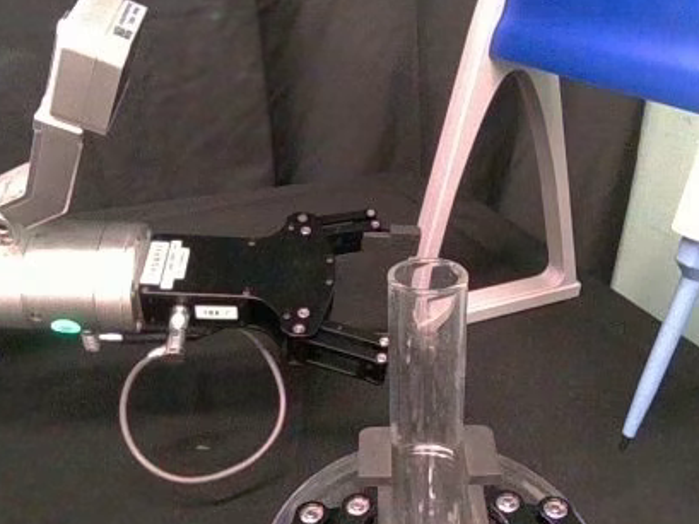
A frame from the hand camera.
| camera depth of pixel <491, 137> (mm) | 864 |
| depth reading for pixel <339, 23> (mm) | 740 |
| distance camera to pixel <344, 190> (mm) | 786 |
| pixel <489, 514> distance from viewpoint (mm) | 139 |
| closer to camera (pixel <320, 173> vs pixel <93, 320>) | pixel <93, 320> |
| range to pixel <655, 465> (mm) | 385 |
| pixel <655, 465> ↔ pixel <93, 320> distance (mm) | 319 |
